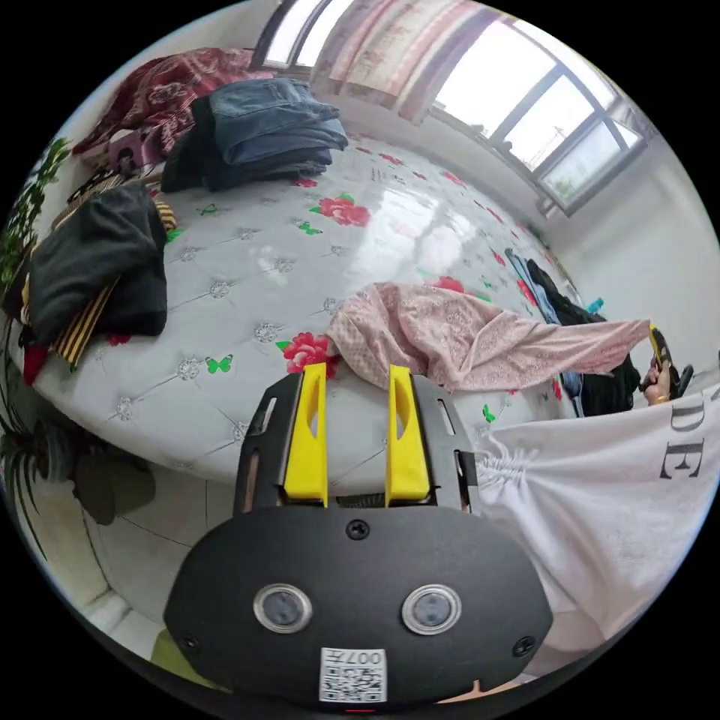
Is the spot at (x=363, y=401) less than 70 cm out from the lens?

yes

For this image, is the camera closer to the spot at (x=458, y=243) or not, when compared with the spot at (x=524, y=245)?

yes

I want to know how far the spot at (x=524, y=245) is from the spot at (x=363, y=401). Answer in cm.

150.9 cm

